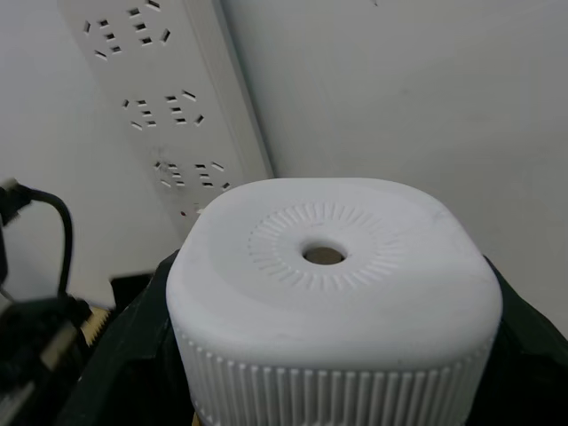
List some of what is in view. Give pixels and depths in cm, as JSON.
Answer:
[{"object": "power strip", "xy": [169, 106], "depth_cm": 20.3}]

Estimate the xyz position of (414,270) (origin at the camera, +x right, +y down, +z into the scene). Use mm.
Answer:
(24, 10, 62)

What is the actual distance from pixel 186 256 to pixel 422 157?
0.511ft

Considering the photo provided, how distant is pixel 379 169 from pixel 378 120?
2.9 cm

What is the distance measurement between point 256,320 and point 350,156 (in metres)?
0.165

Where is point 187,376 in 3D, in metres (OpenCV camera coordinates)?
(-0.018, 0.030, 0.063)

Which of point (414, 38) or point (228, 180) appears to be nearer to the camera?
point (414, 38)

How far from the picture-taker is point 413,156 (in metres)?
0.187

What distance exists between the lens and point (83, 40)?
7.94 inches

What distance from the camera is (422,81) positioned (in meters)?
0.165

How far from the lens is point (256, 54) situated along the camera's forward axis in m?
0.189

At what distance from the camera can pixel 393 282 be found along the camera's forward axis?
2.39 inches

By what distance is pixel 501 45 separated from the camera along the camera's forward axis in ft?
0.471

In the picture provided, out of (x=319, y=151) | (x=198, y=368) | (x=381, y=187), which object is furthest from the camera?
(x=319, y=151)

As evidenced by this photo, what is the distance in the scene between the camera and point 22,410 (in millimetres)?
100

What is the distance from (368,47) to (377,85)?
0.062ft

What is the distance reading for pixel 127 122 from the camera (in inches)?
8.96
